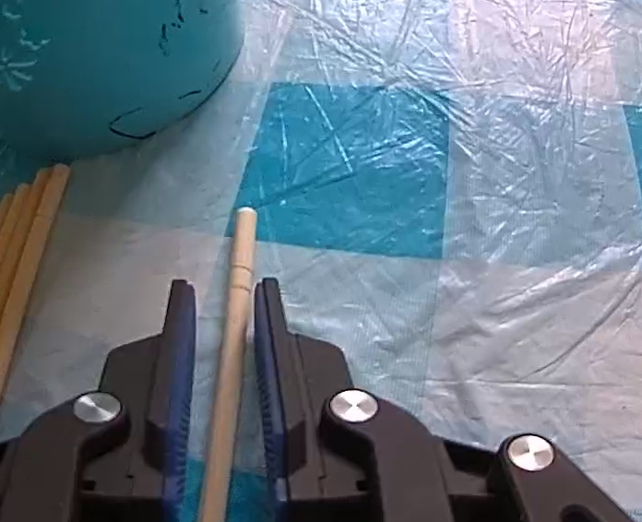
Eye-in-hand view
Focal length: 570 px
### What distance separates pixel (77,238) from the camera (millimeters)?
146 millimeters

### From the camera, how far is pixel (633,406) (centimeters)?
11.2 centimeters

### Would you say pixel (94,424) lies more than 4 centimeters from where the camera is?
Yes

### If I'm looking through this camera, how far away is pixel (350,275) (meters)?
0.136 meters

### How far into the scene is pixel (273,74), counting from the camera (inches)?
6.7 inches

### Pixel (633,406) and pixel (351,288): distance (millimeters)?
73 millimeters

